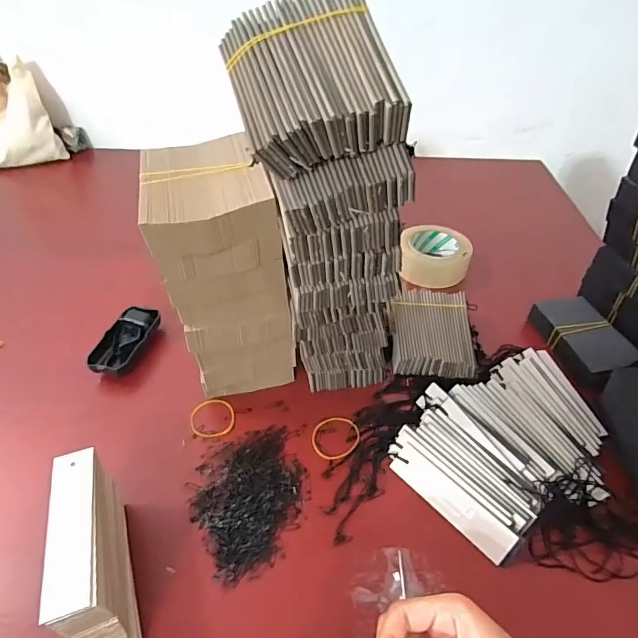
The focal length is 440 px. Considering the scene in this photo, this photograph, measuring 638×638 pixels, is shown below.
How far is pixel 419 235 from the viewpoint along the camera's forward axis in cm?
70.8

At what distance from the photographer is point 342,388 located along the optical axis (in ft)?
1.731

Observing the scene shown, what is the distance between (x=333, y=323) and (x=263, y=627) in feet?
0.881

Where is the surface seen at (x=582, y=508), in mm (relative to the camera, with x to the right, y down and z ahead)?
(247, 178, 410)

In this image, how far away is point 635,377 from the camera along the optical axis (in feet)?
1.540

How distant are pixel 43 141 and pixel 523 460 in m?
1.098

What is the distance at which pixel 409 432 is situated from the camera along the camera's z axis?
0.458m

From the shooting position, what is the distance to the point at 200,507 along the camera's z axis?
0.421 metres

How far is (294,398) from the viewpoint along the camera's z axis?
20.50 inches

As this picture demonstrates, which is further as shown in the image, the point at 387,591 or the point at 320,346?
the point at 320,346

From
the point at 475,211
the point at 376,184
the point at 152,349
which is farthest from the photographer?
the point at 475,211

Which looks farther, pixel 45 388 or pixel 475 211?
pixel 475 211

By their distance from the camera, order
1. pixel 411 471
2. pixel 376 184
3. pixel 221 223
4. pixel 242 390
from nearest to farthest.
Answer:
pixel 376 184 < pixel 221 223 < pixel 411 471 < pixel 242 390

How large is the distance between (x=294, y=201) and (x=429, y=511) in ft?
1.046

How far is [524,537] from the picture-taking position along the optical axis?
38.9 centimetres

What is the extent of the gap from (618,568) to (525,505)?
0.089 metres

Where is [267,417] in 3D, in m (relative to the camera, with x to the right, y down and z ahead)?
(-0.059, 0.113, 0.501)

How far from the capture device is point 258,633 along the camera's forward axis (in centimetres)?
35.4

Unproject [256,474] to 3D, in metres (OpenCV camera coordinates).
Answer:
(-0.063, 0.156, 0.438)

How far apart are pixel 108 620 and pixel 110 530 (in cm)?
6.8

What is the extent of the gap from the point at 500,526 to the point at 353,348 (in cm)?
21.7

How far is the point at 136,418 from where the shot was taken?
515 mm

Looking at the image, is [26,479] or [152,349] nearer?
[26,479]
